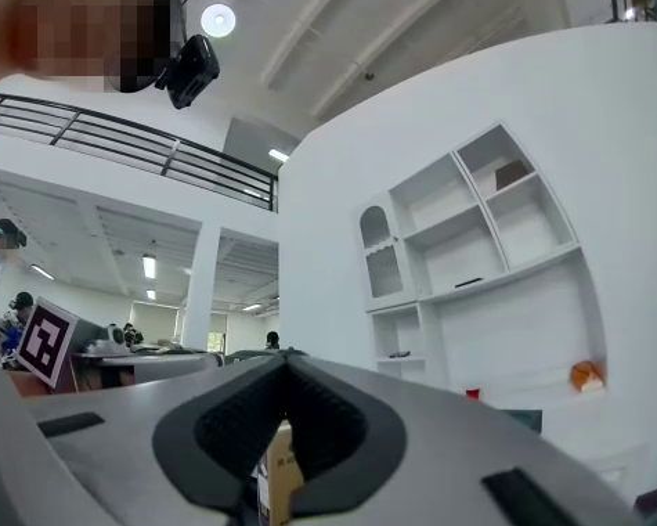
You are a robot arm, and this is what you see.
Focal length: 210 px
the point at (264, 162) distance from lens:
3.38 meters
range to the point at (150, 233):
2.12 meters
the point at (269, 82) depth estimate:
3.00 meters
the point at (129, 314) vs the point at (300, 187) closest:
The point at (300, 187)
closest to lens, the point at (405, 157) or the point at (129, 237):
The point at (405, 157)
